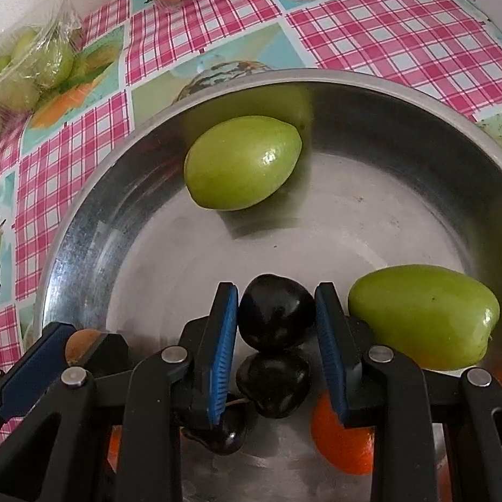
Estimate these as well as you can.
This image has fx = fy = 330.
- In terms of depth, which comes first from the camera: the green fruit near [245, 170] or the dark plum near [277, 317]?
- the dark plum
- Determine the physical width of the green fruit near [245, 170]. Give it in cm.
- 3.8 cm
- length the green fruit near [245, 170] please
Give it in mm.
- 54 mm
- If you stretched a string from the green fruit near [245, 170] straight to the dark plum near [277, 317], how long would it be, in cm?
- 5.8 cm
